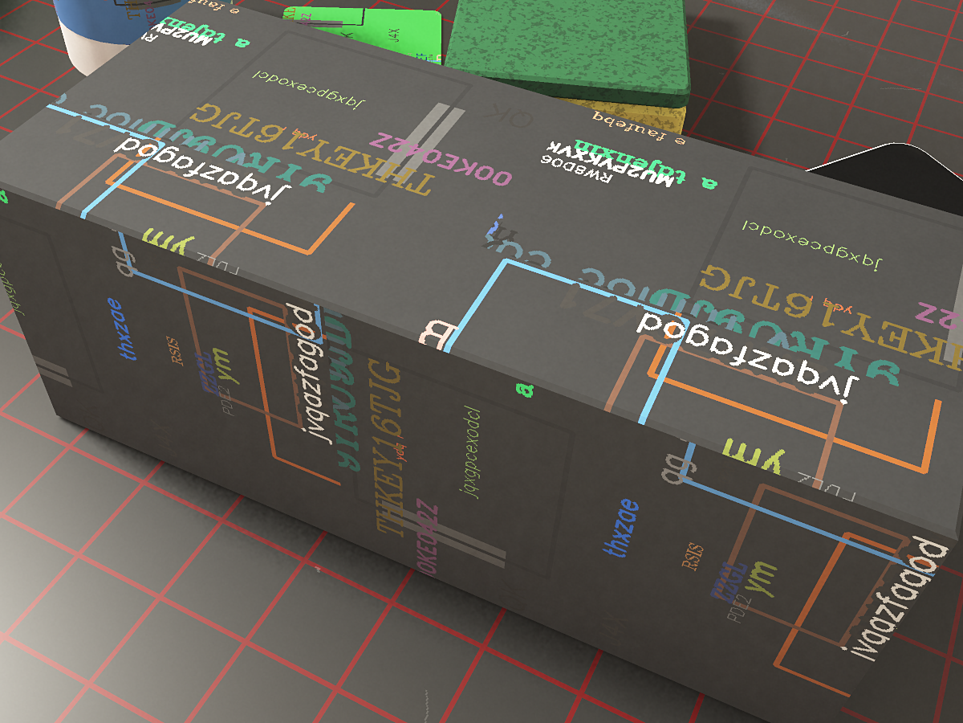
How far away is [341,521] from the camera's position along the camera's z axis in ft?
0.686

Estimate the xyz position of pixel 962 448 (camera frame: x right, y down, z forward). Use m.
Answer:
(0.069, 0.013, 0.149)

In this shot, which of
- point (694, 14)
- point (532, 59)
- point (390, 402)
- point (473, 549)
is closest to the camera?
point (390, 402)

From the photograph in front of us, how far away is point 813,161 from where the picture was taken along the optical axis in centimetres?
31.1

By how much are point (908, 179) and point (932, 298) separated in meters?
0.138

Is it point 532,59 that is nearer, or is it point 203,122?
point 203,122

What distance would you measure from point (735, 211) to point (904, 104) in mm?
186

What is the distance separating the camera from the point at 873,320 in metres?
0.166

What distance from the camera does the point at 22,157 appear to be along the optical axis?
185 millimetres

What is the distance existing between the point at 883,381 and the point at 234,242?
10.6 centimetres

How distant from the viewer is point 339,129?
195mm

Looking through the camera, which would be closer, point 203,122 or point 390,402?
point 390,402

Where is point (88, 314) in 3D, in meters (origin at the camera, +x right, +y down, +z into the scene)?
(-0.075, -0.009, 0.197)

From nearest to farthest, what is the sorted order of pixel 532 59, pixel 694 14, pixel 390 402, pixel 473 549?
1. pixel 390 402
2. pixel 473 549
3. pixel 532 59
4. pixel 694 14

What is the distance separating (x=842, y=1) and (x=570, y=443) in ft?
0.943

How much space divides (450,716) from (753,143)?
0.203 meters

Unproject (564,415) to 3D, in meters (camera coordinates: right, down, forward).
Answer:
(0.013, 0.008, 0.157)

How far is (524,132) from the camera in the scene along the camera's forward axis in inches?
7.76

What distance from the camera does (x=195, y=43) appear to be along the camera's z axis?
213 mm

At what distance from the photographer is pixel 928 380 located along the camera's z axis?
0.518 ft

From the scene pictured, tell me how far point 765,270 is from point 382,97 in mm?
82

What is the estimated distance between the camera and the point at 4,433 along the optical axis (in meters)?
0.229
